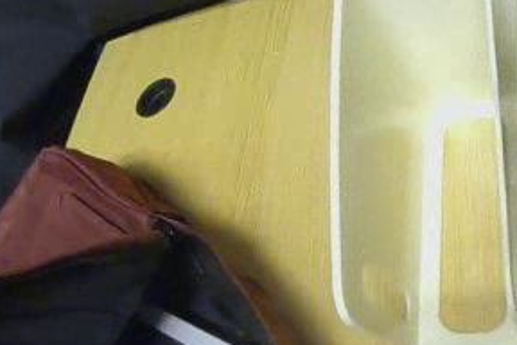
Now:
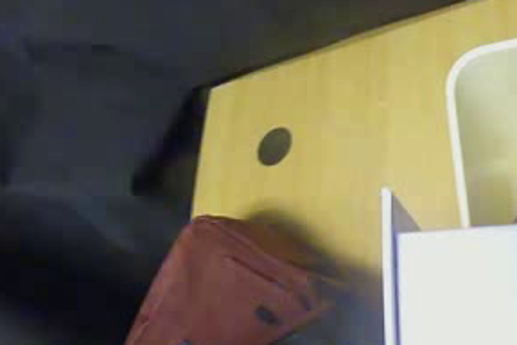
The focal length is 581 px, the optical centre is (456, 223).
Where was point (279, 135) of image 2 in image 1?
[163, 86]
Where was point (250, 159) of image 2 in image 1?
[128, 109]
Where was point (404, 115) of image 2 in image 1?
[299, 67]
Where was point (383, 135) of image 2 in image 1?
[271, 87]
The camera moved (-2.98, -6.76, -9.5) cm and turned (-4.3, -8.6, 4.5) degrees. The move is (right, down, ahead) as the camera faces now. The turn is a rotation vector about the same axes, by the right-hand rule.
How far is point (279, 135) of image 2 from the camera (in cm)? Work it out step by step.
Match in image 1: (163, 86)
Lens distortion: too large to triangulate
Estimated depth ≈ 69.5 cm
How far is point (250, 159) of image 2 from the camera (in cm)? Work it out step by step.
Match in image 1: (128, 109)
Lens distortion: too large to triangulate
Estimated depth ≈ 70.2 cm
